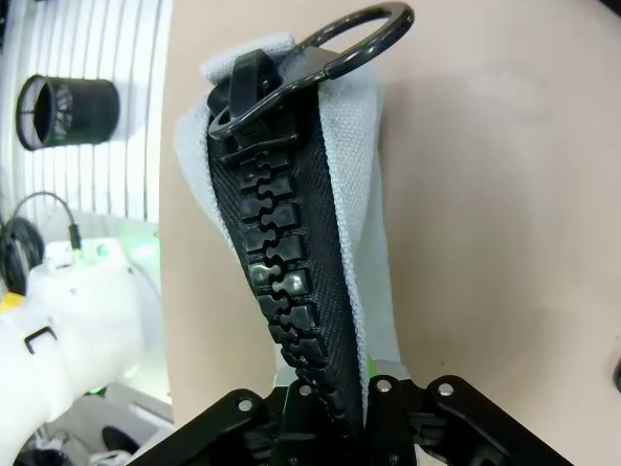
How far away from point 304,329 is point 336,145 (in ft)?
0.14

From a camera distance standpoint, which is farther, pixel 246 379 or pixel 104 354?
pixel 104 354

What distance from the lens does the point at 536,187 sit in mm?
157

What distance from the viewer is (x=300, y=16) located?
0.568 feet

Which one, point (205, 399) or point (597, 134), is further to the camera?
point (205, 399)

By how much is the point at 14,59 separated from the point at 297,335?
0.66 metres

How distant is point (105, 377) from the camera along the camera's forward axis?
0.35 meters

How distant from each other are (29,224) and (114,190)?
0.22m

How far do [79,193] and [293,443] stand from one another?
469mm

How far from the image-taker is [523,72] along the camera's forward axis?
0.483 ft

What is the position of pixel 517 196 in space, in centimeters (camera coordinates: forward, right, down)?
(16.1, 9.7, -1.8)

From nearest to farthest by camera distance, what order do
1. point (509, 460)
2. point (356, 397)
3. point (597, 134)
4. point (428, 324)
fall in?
point (509, 460), point (356, 397), point (597, 134), point (428, 324)

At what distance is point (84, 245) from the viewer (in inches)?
15.99

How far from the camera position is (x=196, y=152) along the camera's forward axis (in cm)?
9.7

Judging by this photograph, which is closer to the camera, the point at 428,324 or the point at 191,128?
the point at 191,128

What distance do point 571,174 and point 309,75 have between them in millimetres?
138

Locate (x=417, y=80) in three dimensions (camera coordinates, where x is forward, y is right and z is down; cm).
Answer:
(16.4, 4.9, -7.2)

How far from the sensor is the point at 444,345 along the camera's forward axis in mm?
186

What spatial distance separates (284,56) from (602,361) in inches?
8.52

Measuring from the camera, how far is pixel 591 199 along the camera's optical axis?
14.8 centimetres

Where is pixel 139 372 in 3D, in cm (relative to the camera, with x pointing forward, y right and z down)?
(43.6, -22.1, 17.7)

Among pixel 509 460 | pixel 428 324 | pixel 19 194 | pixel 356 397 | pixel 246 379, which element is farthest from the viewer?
pixel 19 194

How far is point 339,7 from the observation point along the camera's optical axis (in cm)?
16.6
